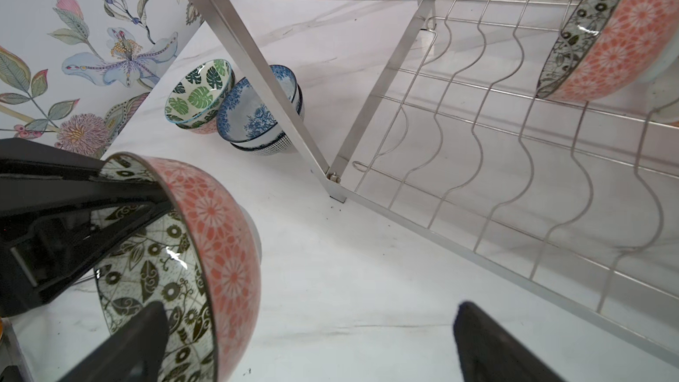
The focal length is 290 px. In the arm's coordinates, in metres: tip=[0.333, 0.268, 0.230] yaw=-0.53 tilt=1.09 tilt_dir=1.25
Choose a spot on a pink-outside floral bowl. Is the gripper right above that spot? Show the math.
Pink-outside floral bowl: pixel (203, 248)
Where the gripper would land: (399, 348)
Gap right in the picture ≈ -0.038 m
Gap up in the picture ≈ 0.022 m
Picture right, in the arm's axes = (cos(yaw), sin(yaw)) = (cos(-0.53), sin(-0.53)) = (0.863, -0.506)
Picture up, in the arm's axes = (-sin(yaw), cos(yaw)) = (0.506, 0.863)
Move = gap right * picture right + gap up * picture up = -0.038 * (0.863, -0.506) + 0.022 * (0.506, 0.863) = (-0.022, 0.038) m
New position = tip + move = (0.333, 0.268) + (-0.022, 0.038) = (0.311, 0.306) m
Distance to move = sqrt((-0.022)^2 + 0.038^2) = 0.044 m
Lined up (within 0.02 m)? 0.044 >= 0.02, so no
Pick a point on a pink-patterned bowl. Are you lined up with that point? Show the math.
Pink-patterned bowl: pixel (617, 31)
Where the gripper would land: (399, 348)
Gap right in the picture ≈ 0.188 m
Gap up in the picture ≈ 0.168 m
Picture right, in the arm's axes = (cos(yaw), sin(yaw)) = (cos(-0.53), sin(-0.53)) = (0.863, -0.506)
Picture up, in the arm's axes = (-sin(yaw), cos(yaw)) = (0.506, 0.863)
Move = gap right * picture right + gap up * picture up = 0.188 * (0.863, -0.506) + 0.168 * (0.506, 0.863) = (0.247, 0.050) m
New position = tip + move = (0.333, 0.268) + (0.247, 0.050) = (0.580, 0.318) m
Distance to move = sqrt(0.247^2 + 0.050^2) = 0.252 m
Lined up (within 0.02 m)? 0.252 >= 0.02, so no
